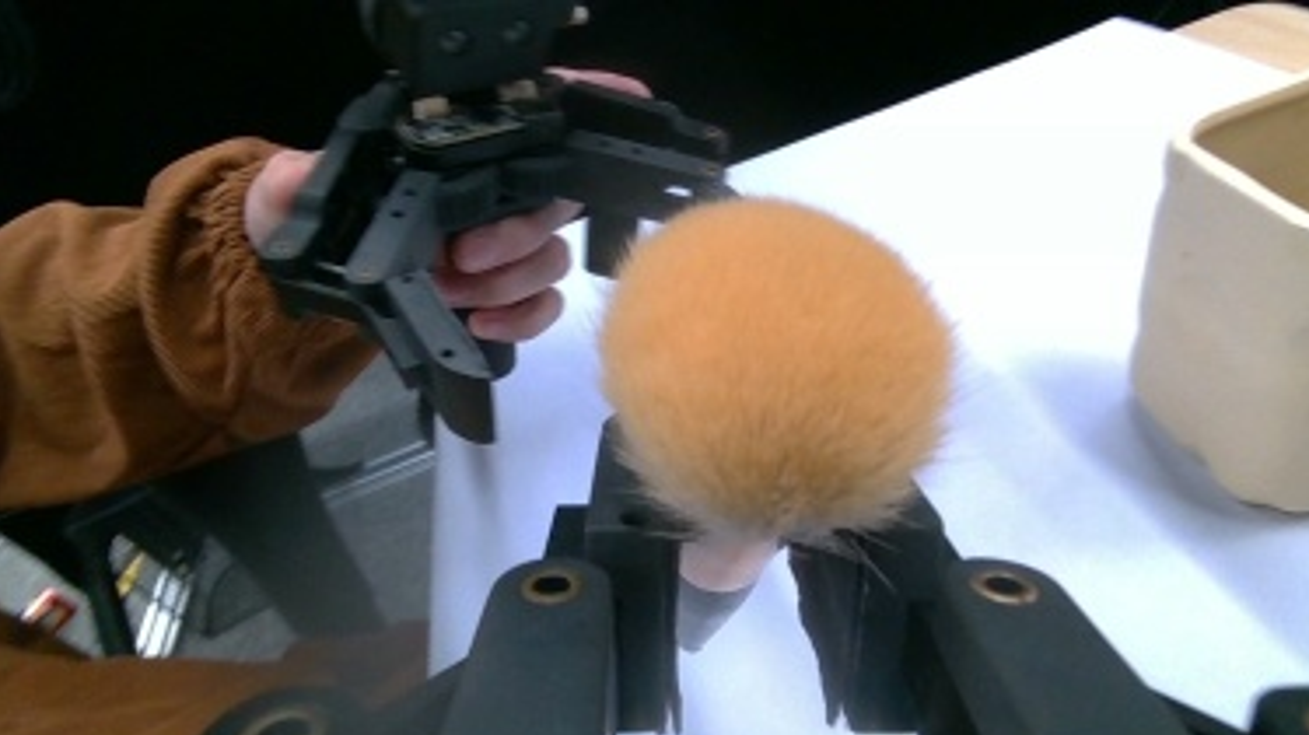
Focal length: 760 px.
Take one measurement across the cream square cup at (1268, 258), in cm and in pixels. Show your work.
Actual span ≈ 12.5 cm
Opposite edges: (1268, 92), (1268, 505)
Span in the image = 505 - 92 = 413 px
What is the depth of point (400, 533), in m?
1.342
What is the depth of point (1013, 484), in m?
0.280
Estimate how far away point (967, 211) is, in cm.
40.5
